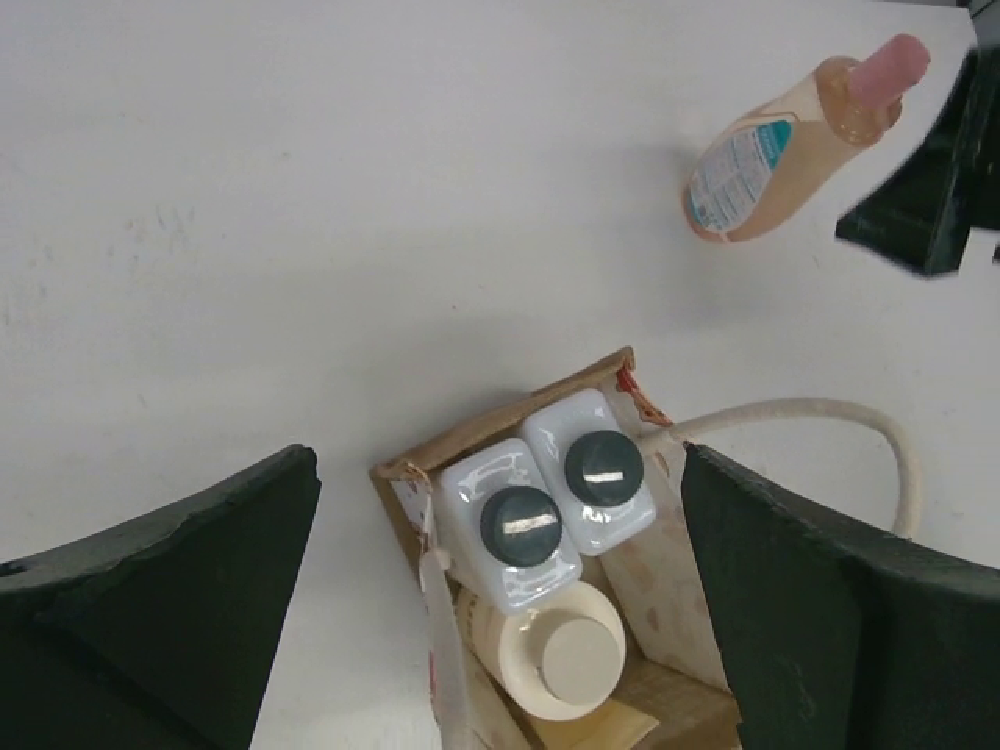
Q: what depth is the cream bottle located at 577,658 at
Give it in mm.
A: 288 millimeters
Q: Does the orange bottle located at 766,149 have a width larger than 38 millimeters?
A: yes
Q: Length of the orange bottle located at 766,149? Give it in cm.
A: 19.8 centimeters
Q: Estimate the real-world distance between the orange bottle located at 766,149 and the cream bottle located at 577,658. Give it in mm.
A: 362 millimeters
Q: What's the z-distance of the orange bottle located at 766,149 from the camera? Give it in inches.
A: 17.0 inches
